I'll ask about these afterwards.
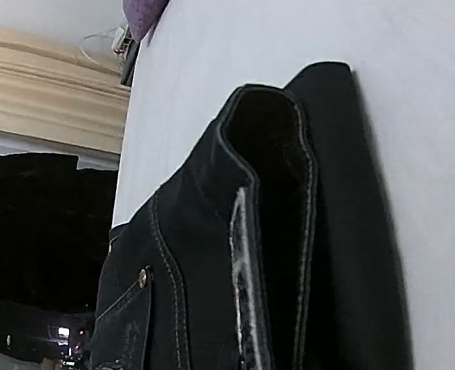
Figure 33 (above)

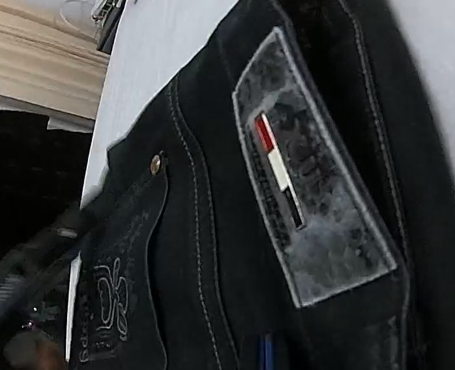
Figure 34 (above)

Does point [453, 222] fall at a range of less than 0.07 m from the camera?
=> no
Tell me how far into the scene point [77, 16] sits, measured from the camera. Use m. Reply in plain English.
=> Point [77, 16] sits about 2.22 m away.
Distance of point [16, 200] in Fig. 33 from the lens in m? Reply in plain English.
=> About 1.26 m.
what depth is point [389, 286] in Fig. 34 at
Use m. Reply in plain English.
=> The camera is 0.10 m from point [389, 286] in Fig. 34.
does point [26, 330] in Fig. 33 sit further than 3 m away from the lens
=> no
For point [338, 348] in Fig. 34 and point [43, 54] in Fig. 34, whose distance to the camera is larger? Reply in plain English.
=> Point [43, 54] in Fig. 34 is further.
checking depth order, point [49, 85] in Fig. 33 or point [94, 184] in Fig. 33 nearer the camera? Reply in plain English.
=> Point [94, 184] in Fig. 33 sits closer.
